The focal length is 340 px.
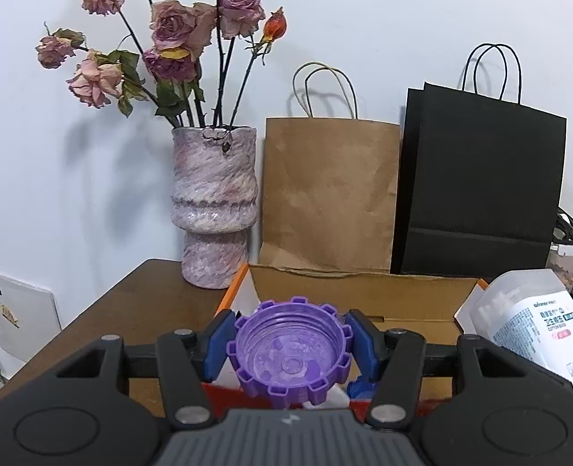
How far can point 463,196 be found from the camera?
1.344 ft

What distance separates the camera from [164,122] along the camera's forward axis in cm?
54.2

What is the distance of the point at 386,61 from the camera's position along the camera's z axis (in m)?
0.467

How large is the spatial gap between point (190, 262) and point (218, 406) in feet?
1.005

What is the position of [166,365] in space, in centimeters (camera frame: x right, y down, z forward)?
(-3.2, 3.5, 8.0)

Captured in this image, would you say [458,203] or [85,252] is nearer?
[458,203]

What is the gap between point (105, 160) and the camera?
1.894 ft

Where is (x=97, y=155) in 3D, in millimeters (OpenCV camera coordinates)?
(-376, -154, 576)

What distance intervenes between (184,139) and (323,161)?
198 mm

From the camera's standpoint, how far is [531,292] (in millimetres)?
134

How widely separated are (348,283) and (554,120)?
39.6 centimetres

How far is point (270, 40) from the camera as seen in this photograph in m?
0.282

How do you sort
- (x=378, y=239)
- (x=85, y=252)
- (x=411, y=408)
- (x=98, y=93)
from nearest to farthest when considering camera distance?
1. (x=411, y=408)
2. (x=98, y=93)
3. (x=378, y=239)
4. (x=85, y=252)

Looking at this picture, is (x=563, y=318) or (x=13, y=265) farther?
(x=13, y=265)

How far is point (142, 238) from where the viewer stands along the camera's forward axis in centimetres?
61.3

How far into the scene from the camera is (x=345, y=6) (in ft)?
1.463

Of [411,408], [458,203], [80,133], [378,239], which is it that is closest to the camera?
[411,408]

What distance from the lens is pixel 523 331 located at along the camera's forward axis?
12.4 centimetres

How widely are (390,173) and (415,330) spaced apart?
8.75 inches

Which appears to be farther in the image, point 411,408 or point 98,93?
point 98,93

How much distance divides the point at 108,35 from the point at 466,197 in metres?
0.687

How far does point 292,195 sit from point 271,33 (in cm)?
25.6

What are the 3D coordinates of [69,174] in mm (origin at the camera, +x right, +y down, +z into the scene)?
(-462, -124, 597)
